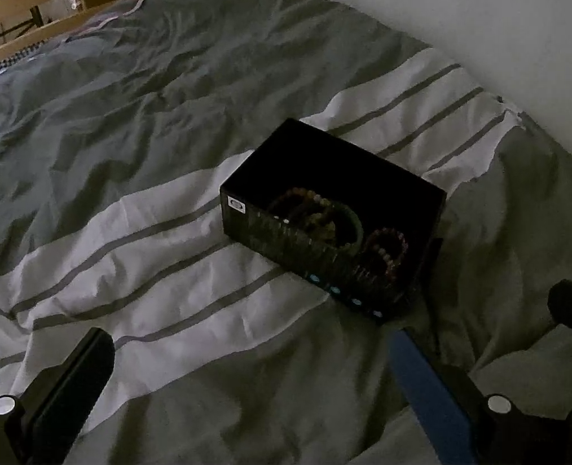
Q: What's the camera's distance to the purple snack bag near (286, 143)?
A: no purple snack bag visible
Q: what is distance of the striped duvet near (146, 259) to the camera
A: 29.2 cm
